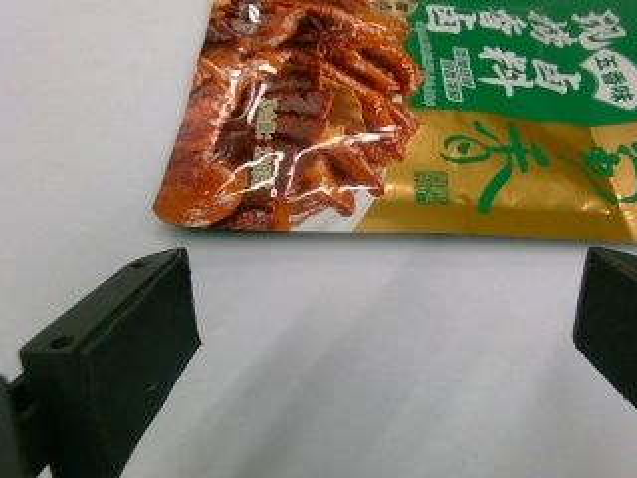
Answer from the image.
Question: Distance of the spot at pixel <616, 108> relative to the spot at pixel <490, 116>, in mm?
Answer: 59 mm

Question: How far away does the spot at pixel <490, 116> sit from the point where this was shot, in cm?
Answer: 18.0 cm

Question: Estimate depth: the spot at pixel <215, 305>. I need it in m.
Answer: 0.147 m

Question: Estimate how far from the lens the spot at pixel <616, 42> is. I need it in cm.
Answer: 20.1 cm

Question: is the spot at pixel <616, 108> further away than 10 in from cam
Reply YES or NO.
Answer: NO

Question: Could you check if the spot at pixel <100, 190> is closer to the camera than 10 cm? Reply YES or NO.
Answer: NO

